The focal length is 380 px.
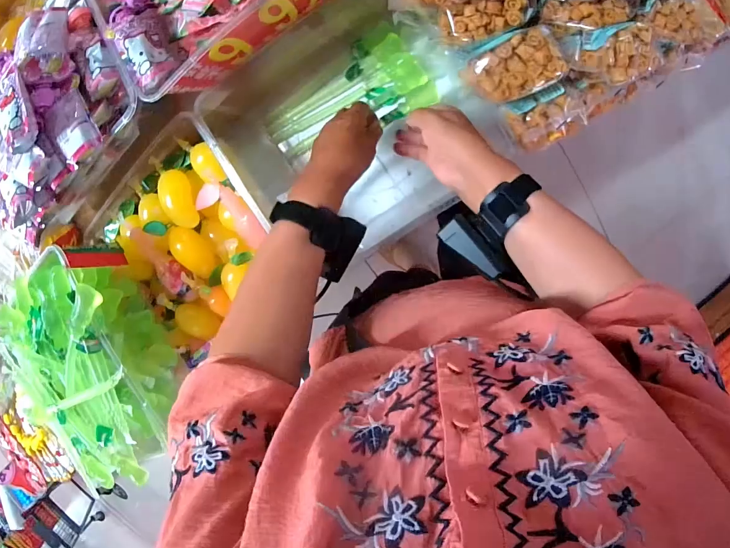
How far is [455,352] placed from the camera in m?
0.25

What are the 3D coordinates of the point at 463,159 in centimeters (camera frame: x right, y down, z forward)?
(9.2, -11.1, 34.6)

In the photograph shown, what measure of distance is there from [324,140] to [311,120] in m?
0.16

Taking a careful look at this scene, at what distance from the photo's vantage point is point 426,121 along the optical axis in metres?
0.37

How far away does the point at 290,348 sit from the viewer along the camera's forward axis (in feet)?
1.03

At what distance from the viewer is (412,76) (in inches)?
19.72

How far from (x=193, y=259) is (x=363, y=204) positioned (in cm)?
26.3

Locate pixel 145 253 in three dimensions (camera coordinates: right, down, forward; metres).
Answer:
(-0.318, -0.032, 0.486)

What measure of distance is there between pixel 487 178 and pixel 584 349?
0.18 metres

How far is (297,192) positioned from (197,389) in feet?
0.66

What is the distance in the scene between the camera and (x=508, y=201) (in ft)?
1.03

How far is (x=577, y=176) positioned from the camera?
3.856 feet

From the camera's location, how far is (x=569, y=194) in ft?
3.98

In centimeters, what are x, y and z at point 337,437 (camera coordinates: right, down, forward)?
(-1.7, 9.4, 20.6)

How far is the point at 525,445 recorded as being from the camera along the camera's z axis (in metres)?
0.16

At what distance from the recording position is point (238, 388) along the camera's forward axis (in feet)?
0.87
